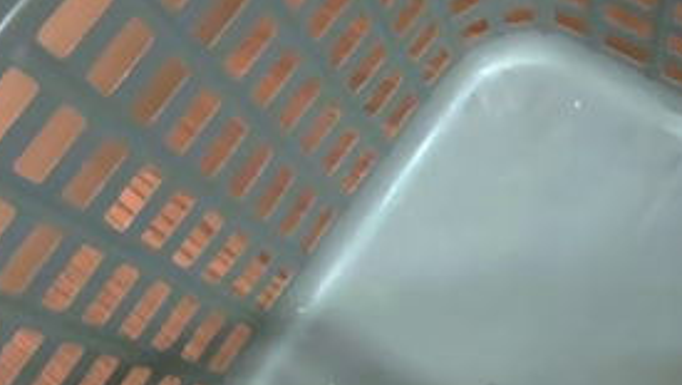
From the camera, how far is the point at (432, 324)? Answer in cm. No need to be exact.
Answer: 35 centimeters
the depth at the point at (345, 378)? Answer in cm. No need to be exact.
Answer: 36 centimeters
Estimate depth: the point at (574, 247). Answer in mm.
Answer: 346 millimeters
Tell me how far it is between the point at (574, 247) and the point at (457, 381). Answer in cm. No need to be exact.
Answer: 8 centimeters
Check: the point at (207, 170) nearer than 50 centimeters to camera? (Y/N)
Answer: Y
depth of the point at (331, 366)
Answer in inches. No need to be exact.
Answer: 14 inches
